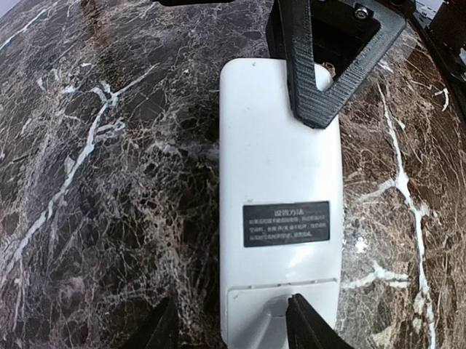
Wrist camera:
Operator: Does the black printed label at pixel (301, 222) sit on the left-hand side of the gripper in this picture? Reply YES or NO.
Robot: NO
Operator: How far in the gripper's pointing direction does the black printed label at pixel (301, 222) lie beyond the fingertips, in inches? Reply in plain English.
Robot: In the gripper's forward direction, the gap from the tips to the black printed label at pixel (301, 222) measures 0.7 inches.
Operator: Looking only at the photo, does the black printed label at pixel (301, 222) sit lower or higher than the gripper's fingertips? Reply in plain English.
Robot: In the photo, the black printed label at pixel (301, 222) appears higher than the gripper's fingertips.
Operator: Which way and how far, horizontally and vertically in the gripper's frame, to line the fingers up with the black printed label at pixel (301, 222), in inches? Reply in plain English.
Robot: The in-plane displacement from the gripper axis to the black printed label at pixel (301, 222) amounts to 1.1 inches to the right and 1.2 inches up.
